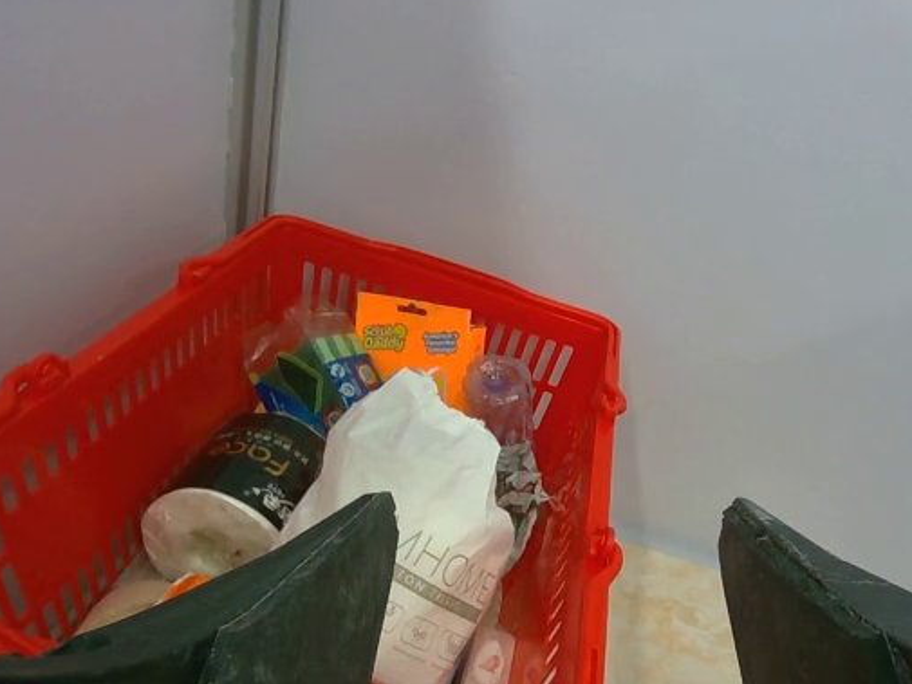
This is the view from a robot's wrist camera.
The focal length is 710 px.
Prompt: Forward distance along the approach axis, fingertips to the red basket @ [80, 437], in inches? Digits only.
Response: 6.4

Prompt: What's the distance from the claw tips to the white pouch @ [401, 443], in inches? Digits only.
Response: 10.7

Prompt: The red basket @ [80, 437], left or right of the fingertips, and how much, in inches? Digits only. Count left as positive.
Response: 10.5

